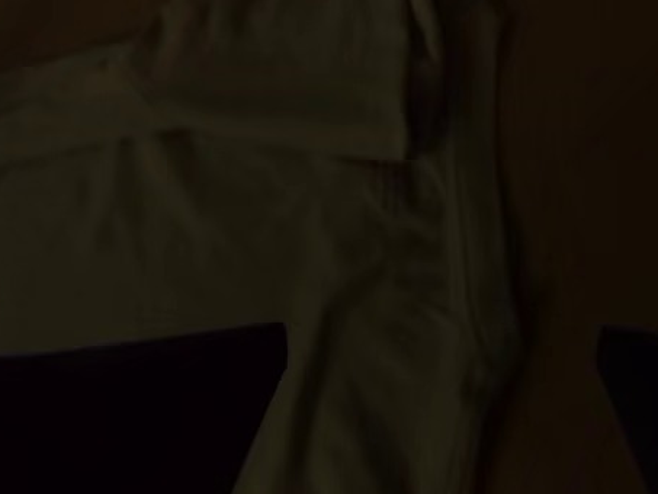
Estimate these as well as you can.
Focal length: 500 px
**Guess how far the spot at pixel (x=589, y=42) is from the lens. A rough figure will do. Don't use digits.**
Twenty-three centimetres

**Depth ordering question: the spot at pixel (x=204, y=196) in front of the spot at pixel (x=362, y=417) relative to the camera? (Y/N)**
N

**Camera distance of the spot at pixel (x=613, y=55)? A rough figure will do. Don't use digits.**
Twenty-two centimetres

